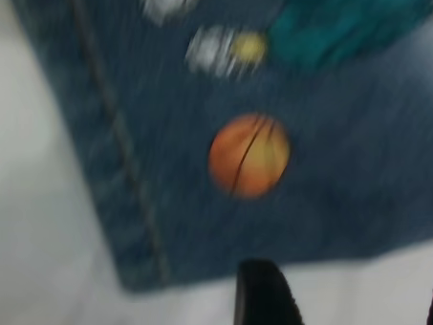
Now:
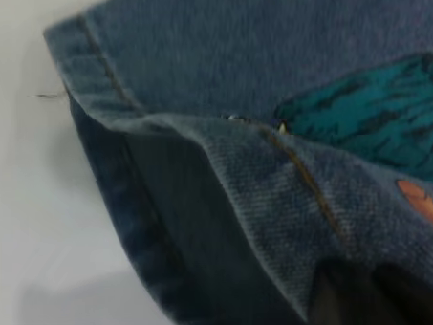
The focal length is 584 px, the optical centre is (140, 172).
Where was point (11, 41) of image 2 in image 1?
out of view
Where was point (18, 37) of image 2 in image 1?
out of view
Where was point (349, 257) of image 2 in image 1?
moved
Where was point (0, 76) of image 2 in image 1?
out of view
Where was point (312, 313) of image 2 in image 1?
on the gripper
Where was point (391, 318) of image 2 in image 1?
on the gripper
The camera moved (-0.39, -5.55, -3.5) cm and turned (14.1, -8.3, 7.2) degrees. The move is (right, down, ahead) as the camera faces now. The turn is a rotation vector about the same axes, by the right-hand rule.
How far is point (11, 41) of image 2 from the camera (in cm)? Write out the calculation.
In image 1: out of view, so can't triangulate
Depth by eye ≈ 26.5 cm
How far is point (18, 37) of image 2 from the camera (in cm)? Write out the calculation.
In image 1: out of view, so can't triangulate
Depth by eye ≈ 26.5 cm
